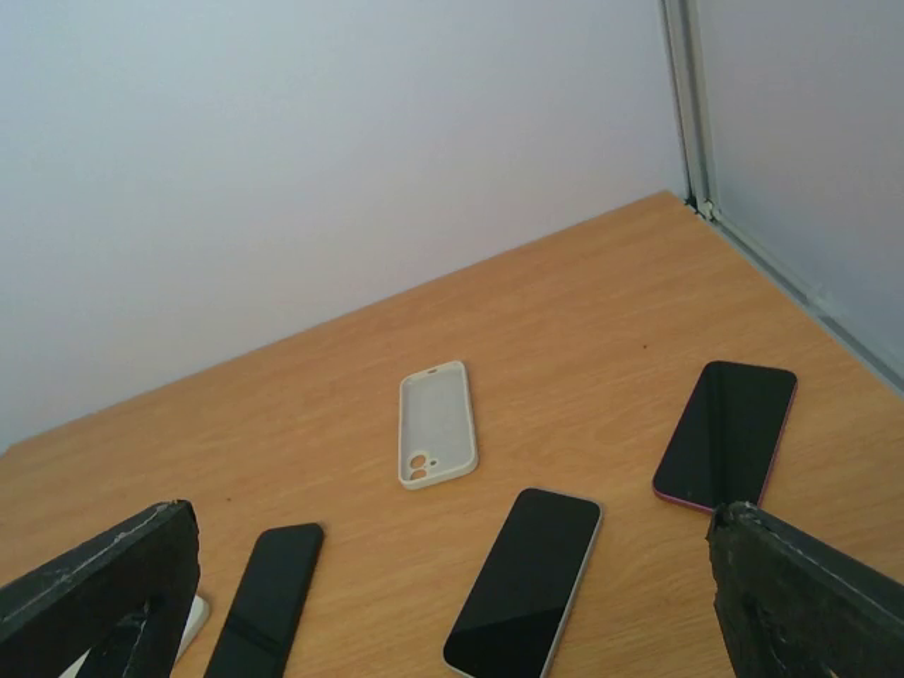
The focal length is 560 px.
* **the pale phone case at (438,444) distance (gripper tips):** 43.6 cm
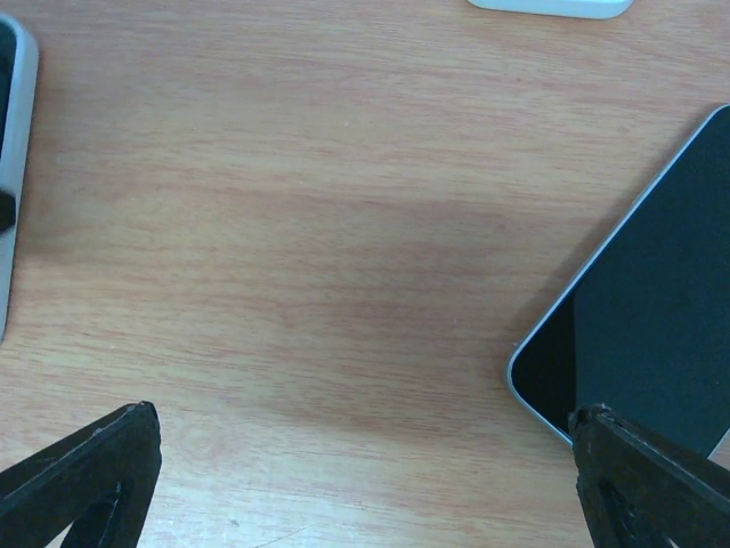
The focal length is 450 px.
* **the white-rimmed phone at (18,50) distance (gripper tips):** 22.4 cm
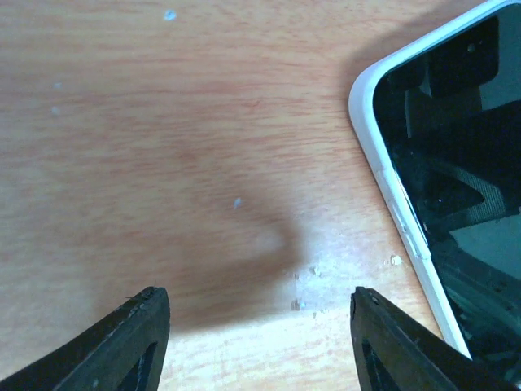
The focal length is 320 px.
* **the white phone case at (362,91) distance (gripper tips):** 7.5 cm
